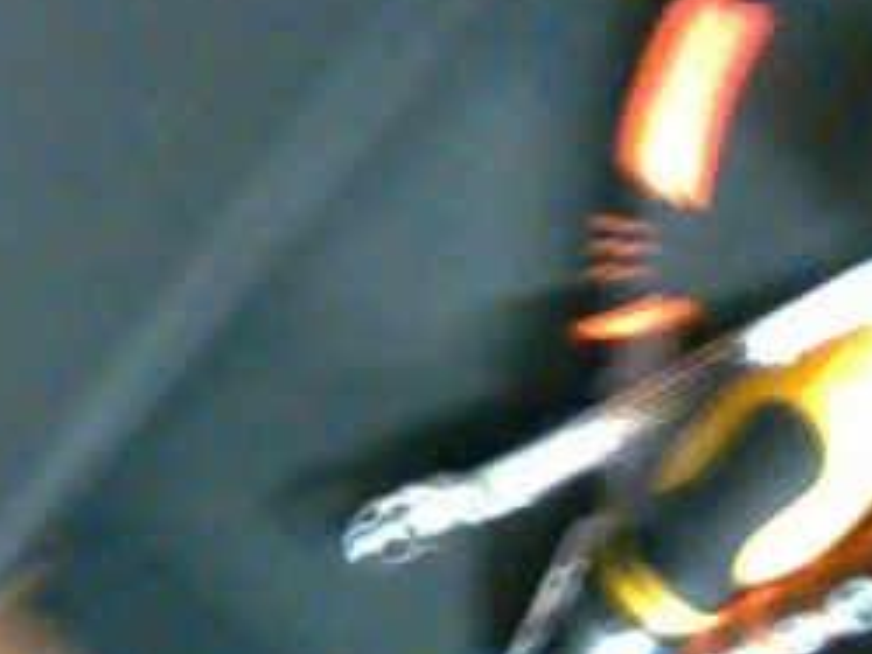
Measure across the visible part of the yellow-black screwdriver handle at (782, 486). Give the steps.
Real size ≈ 3.4 cm
Edge pixels: (706, 410), (837, 541)
Apparent size = √((837 − 706)² + (541 − 410)²) = 185 px
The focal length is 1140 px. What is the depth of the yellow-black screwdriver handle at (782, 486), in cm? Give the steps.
Depth = focal length × real size / apparent size = 1140 × 3.4 / 185 = 21.0 cm
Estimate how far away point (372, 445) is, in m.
0.258
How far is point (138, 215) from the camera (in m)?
0.254
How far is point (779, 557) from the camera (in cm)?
21.4
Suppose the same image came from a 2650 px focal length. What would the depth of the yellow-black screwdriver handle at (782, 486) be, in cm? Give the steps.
Depth = focal length × real size / apparent size = 2650 × 3.4 / 185 = 48.7 cm
